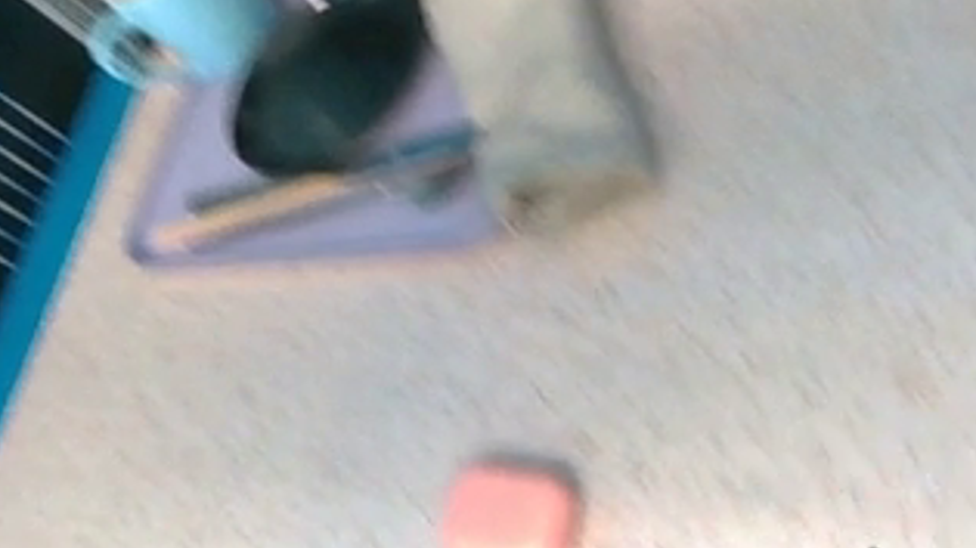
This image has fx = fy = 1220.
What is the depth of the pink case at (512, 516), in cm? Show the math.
Physical size ≈ 6.0 cm
Opposite edges: (445, 513), (584, 521)
Apparent size = √((584 − 445)² + (521 − 513)²) = 139 px
Distance = focal length × physical size / apparent size = 1220 × 6.0 / 139 = 52.7 cm
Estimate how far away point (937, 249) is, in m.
0.47
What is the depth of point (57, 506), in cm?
71.9
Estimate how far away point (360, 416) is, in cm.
61.0
